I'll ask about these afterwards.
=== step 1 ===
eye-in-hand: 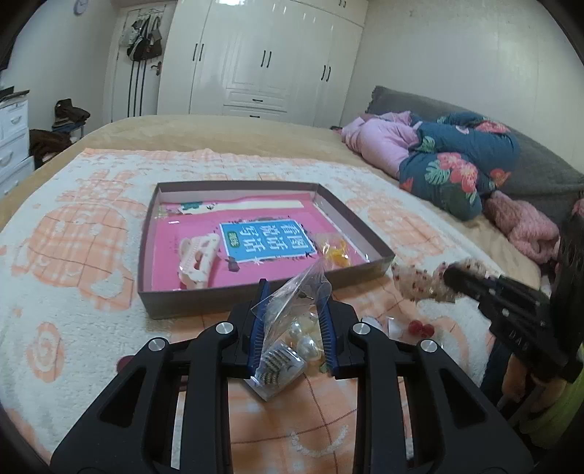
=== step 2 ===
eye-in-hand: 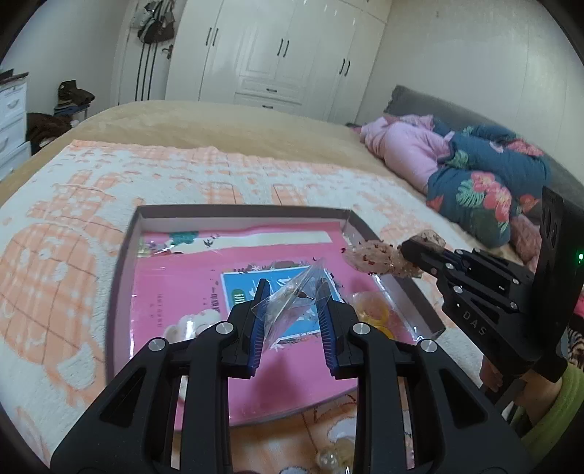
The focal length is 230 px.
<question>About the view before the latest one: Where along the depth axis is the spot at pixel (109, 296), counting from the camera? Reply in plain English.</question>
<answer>About 0.167 m from the camera.</answer>
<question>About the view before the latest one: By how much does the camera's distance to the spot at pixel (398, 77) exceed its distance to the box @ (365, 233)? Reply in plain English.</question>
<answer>by 1.448 m</answer>
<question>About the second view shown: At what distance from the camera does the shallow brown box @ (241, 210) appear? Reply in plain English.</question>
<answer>0.273 m from the camera.</answer>
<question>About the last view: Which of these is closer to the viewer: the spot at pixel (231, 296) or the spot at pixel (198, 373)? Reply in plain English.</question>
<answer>The spot at pixel (198, 373) is closer.</answer>
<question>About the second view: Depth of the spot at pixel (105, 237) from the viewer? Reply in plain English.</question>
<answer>Roughly 0.203 m.</answer>
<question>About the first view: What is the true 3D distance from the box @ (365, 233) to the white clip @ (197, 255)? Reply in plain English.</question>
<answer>I'd say 0.241 m.</answer>
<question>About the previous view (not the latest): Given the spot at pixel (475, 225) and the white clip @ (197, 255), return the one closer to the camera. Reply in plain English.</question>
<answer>The nearer one is the white clip @ (197, 255).</answer>
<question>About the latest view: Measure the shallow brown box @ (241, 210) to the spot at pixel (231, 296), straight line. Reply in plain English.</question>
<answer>I'd say 0.113 m.</answer>
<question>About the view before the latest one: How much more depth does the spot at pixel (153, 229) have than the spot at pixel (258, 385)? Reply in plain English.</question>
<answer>Estimated 0.122 m.</answer>
